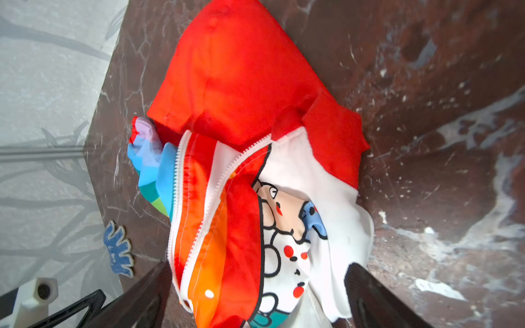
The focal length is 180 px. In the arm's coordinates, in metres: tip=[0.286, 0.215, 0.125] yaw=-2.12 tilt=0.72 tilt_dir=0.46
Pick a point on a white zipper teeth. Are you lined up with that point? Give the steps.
White zipper teeth: at (263, 142)
Spot straight below the gripper: (308, 219)
Error right in the picture ≈ -0.051 m
Error up in the picture ≈ 0.062 m
Picture right, in the arm's axes = (cos(yaw), sin(yaw)) = (cos(-2.12), sin(-2.12)) = (-0.522, -0.853)
Picture up, in the arm's axes = (-sin(yaw), cos(yaw)) = (0.853, -0.522)
Move = error right · picture right + error up · picture up = -0.051 · (-0.522, -0.853) + 0.062 · (0.853, -0.522) = (0.080, 0.011) m
New position = tip + move = (0.286, 0.215) + (0.080, 0.011) = (0.366, 0.226) m
Length of the move = √(0.080² + 0.011²) = 0.081 m
Lined up (within 0.02 m)? 0.081 ≥ 0.02, so no
